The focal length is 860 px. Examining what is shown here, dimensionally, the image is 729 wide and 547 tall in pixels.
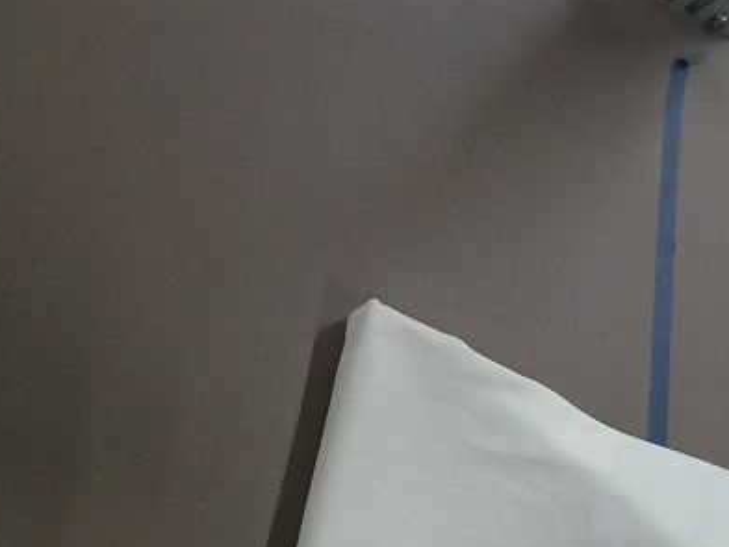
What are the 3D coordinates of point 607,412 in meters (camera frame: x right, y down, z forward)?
(0.095, 0.054, 0.333)

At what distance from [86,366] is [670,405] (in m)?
0.231

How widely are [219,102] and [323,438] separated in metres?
0.119

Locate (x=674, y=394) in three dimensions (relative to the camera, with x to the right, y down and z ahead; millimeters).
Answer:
(129, 50, 353)

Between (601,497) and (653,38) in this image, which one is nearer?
(601,497)

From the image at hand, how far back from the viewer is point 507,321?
1.065 ft

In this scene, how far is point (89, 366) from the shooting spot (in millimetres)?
249

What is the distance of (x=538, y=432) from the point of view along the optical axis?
0.312 meters

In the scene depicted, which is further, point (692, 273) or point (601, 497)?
point (692, 273)

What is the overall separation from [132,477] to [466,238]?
0.152 m

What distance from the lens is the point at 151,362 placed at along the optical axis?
0.844ft

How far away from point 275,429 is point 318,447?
0.051 ft

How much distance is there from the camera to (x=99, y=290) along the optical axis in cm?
25.8

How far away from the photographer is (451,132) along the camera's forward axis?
34.3 centimetres

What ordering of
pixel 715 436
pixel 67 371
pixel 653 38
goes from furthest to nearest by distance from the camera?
pixel 653 38 > pixel 715 436 > pixel 67 371

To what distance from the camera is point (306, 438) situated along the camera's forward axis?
272mm

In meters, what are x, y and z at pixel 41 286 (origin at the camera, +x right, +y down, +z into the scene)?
(-0.092, 0.004, 0.250)

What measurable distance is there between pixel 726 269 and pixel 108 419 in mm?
284

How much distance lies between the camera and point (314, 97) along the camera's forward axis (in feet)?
1.043

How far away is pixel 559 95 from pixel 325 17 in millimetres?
111

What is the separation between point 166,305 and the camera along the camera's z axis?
0.265 m

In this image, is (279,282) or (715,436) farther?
(715,436)

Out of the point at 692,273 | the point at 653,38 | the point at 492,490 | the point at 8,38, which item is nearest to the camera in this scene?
the point at 8,38
